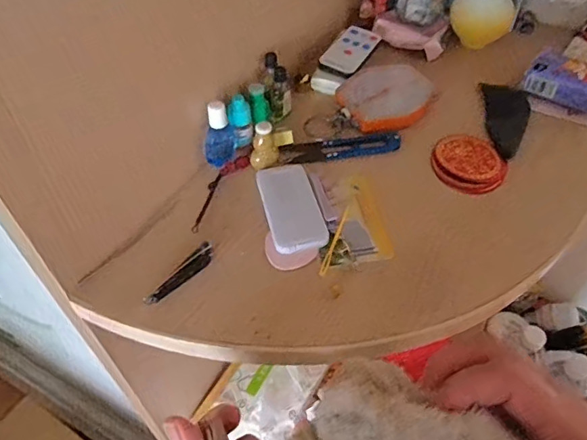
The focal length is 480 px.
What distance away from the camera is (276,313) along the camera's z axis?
0.318m

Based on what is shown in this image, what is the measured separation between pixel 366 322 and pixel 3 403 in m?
1.269

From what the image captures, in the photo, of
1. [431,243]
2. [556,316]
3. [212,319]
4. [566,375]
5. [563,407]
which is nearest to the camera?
[563,407]

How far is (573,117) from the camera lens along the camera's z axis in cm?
44.8

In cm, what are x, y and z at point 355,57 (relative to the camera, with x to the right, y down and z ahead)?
(6.3, -16.4, 47.6)

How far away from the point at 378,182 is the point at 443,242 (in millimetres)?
75

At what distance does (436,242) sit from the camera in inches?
13.78

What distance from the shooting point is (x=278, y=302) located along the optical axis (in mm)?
323

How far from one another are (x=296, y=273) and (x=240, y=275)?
3.9cm

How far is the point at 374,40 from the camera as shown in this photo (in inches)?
19.69

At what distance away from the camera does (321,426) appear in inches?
9.28

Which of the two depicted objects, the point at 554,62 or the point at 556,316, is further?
the point at 556,316

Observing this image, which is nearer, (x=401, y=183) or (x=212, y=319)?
(x=212, y=319)

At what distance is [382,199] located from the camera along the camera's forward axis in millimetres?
380

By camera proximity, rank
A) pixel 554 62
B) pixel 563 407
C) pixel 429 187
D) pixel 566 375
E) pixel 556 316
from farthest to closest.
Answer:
pixel 556 316 → pixel 566 375 → pixel 554 62 → pixel 429 187 → pixel 563 407

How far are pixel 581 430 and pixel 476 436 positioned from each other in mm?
48

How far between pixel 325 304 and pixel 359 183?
116mm

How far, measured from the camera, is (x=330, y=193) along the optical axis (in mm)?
383

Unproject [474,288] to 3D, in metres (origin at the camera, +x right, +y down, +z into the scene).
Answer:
(0.125, 0.047, 0.325)

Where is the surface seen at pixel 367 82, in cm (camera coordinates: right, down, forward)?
(7.2, -13.3, 45.6)

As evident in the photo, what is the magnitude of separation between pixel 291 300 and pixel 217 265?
0.192 feet

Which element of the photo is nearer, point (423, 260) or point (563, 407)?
point (563, 407)

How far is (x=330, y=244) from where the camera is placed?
34.9 centimetres
